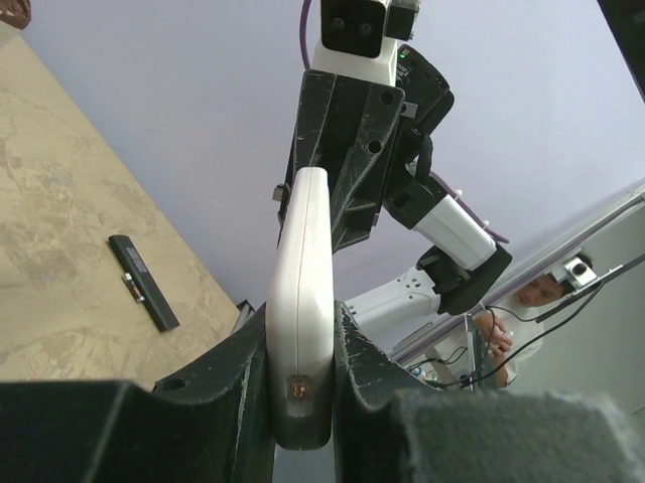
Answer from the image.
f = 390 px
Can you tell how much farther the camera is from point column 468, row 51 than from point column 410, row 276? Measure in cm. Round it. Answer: ~17 cm
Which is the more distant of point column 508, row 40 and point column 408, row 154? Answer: point column 508, row 40
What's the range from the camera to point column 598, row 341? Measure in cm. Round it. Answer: ~177 cm
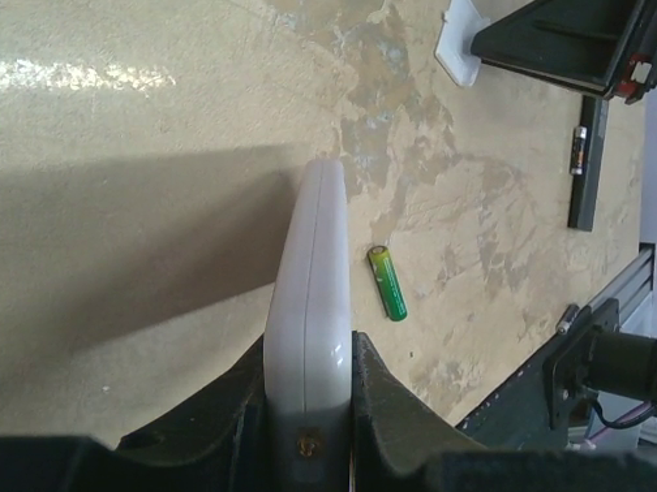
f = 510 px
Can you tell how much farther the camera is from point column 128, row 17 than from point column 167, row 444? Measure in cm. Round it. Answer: ~9 cm
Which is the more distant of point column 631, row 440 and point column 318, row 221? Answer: point column 631, row 440
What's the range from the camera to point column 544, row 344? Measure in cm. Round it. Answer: ~45 cm
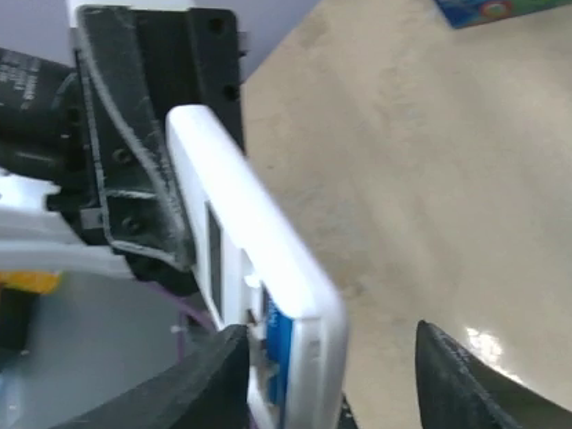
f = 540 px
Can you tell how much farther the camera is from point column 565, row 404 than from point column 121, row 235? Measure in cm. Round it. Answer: ~8 cm
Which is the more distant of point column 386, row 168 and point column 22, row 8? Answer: point column 22, row 8
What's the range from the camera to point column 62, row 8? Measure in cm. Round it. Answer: ~62 cm
